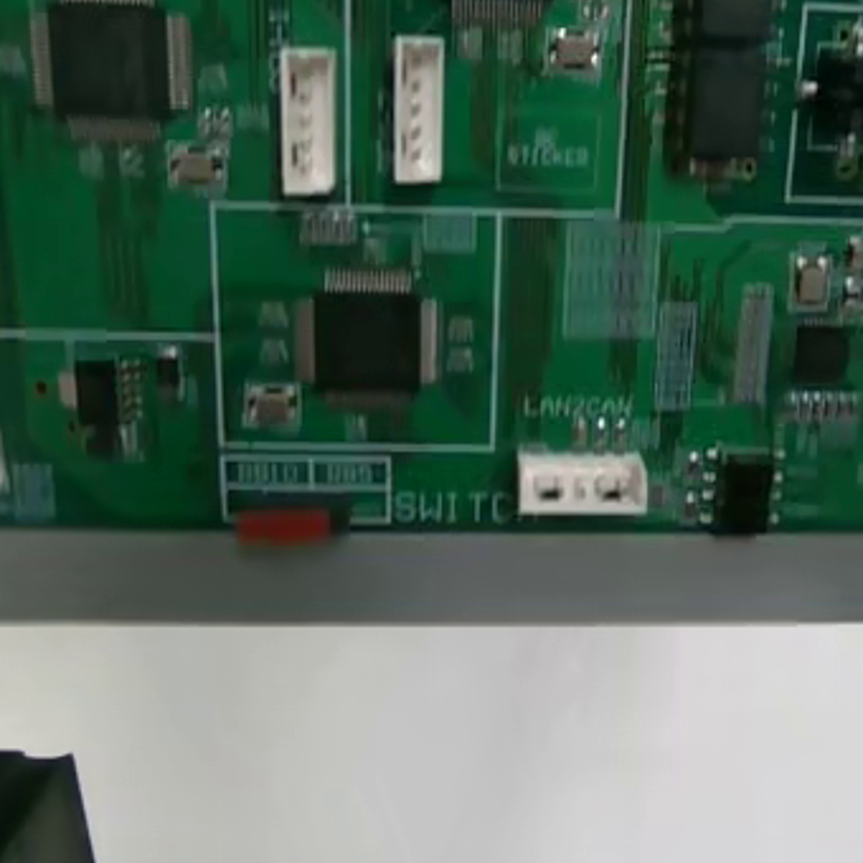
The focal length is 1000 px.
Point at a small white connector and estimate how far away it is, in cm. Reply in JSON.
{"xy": [415, 67], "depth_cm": 8.7}
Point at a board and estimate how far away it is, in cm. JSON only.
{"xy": [628, 11], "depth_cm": 8.9}
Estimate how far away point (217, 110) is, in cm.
8.9
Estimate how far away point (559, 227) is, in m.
0.094
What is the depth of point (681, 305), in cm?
9.6
